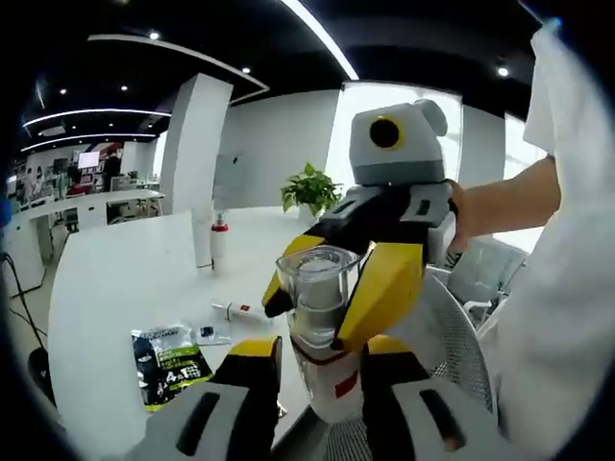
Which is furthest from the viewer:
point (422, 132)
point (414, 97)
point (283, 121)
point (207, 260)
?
point (283, 121)

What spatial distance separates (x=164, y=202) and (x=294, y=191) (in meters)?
2.360

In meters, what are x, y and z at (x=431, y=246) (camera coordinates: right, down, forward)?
(0.055, 0.002, 0.087)

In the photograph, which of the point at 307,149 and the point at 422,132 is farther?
the point at 307,149

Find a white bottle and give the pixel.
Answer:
(332, 379)

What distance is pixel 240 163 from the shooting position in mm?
3163

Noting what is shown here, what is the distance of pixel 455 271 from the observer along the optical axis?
1.356 metres

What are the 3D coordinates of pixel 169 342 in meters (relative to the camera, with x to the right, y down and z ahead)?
(-0.231, 0.156, 0.227)

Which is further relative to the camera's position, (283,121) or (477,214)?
(283,121)

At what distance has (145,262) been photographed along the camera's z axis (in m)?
0.428

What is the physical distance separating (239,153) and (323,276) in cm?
372.8

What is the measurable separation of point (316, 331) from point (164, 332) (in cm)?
32.7

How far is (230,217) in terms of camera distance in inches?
44.59

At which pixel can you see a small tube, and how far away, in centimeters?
(240,310), 32.5 centimeters

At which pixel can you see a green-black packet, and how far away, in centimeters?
(171, 363), 19.2 centimeters

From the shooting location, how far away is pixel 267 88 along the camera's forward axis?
2.639m

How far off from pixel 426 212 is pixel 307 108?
10.541 feet

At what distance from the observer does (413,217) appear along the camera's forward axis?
97mm

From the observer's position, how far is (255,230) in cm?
93.5

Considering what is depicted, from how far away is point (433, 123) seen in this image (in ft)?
0.387
